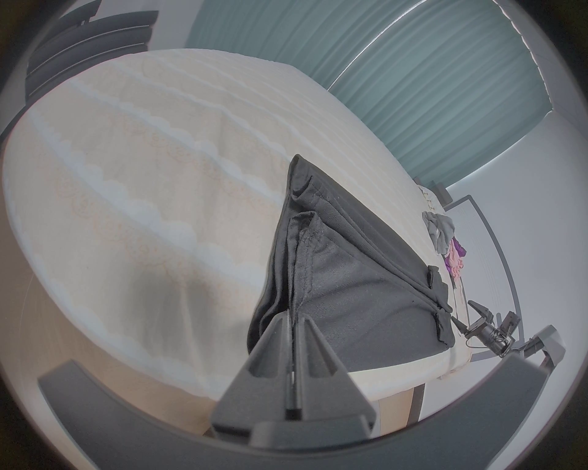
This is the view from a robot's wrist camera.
depth reading for the point at (408,162)	142.5 cm
farther from lens, the point at (170,237) or the point at (413,121)	The point at (413,121)
the point at (221,153) camera distance	13.0 cm
viewer distance to the point at (206,261)	9.1 cm
range to the point at (386,318)	16.5 cm
estimated depth of the point at (233,94)	19.0 cm
